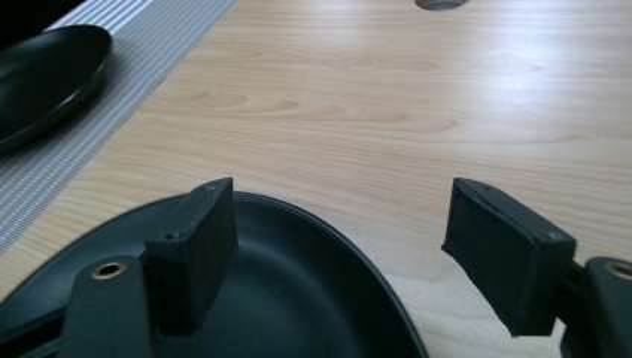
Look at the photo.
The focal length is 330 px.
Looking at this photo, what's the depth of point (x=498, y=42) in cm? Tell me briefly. Point (x=498, y=42) appears at a camera distance of 24.9 cm.
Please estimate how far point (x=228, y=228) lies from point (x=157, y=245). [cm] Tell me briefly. Point (x=228, y=228) and point (x=157, y=245) sit about 2.7 cm from each other.
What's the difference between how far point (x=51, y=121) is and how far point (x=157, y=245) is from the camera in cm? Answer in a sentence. Point (x=51, y=121) is more remote from the camera than point (x=157, y=245) by 22.3 cm.
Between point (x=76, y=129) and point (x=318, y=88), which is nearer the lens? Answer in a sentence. Comparing point (x=318, y=88) and point (x=76, y=129), the smaller distance from the camera belongs to point (x=318, y=88).
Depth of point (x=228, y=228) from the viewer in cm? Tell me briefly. Judging by eye, point (x=228, y=228) is 9.1 cm from the camera.
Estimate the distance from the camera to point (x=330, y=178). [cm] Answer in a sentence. From the viewpoint of this photo, point (x=330, y=178) is 20.7 cm away.
